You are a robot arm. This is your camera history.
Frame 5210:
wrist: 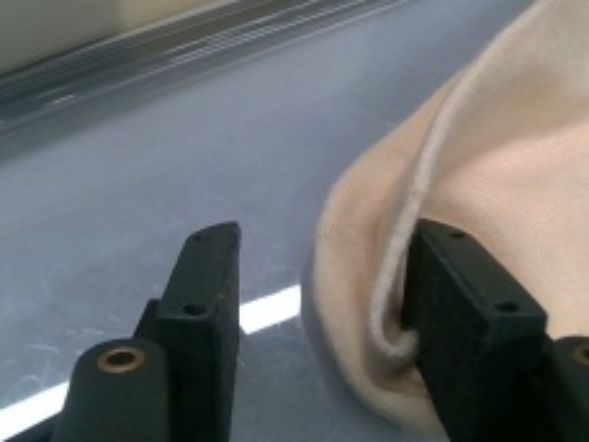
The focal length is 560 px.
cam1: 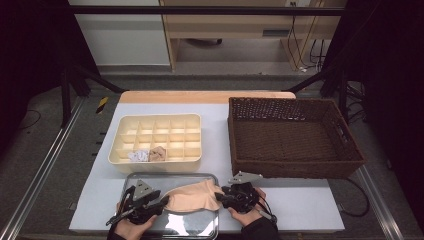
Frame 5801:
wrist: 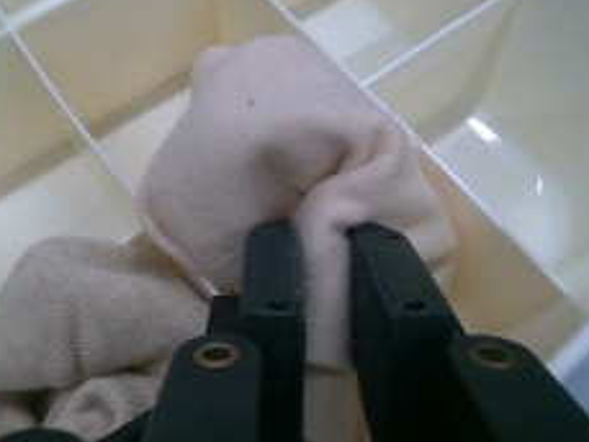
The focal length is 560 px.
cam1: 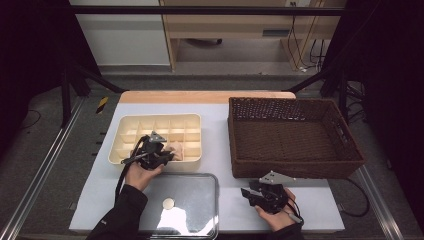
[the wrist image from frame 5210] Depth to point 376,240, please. 9.8 centimeters.
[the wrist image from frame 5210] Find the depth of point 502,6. 17.7 centimeters.
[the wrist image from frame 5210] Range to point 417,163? 9.6 centimeters.
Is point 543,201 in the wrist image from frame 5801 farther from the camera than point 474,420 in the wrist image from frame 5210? Yep.
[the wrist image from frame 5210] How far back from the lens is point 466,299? 7.4 centimeters.
